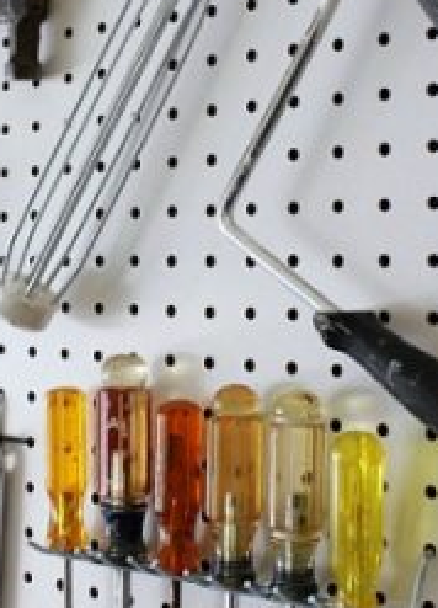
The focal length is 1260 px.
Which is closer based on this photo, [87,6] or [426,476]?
[426,476]

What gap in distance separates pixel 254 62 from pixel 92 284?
0.19 metres

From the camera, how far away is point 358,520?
0.72 m

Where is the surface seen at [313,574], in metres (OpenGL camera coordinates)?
(0.05, -0.15, -0.74)

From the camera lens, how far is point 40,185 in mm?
895

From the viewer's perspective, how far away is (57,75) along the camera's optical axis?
89 centimetres

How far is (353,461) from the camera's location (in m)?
0.72

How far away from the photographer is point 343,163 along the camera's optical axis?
0.76 meters

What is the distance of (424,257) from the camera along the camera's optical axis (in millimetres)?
725

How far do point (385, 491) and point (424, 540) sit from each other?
1.3 inches

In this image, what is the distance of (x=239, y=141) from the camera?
0.80 metres

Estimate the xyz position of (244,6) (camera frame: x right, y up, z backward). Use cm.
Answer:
(2, 19, -80)

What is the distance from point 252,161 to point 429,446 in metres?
0.19

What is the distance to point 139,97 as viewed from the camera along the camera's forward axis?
2.78 feet

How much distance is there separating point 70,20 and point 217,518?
14.2 inches

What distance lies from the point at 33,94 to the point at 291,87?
244mm

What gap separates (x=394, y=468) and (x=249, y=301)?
0.14 metres

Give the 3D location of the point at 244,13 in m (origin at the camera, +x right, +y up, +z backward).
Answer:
(0.02, 0.18, -0.80)

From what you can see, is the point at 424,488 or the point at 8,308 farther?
the point at 8,308

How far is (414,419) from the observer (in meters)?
0.73
